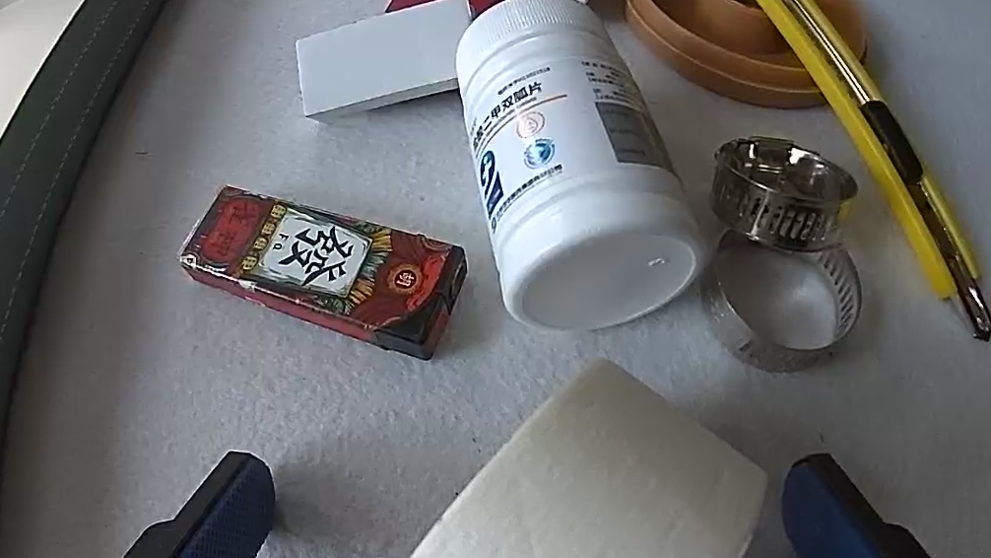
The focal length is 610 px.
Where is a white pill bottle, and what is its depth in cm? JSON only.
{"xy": [593, 232], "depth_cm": 9.7}
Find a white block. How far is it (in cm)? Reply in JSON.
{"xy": [385, 58], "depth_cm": 14.6}
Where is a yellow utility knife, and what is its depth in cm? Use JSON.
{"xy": [944, 253], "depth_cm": 13.0}
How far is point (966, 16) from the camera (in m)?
0.204
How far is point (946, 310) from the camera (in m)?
0.130
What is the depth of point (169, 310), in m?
0.129
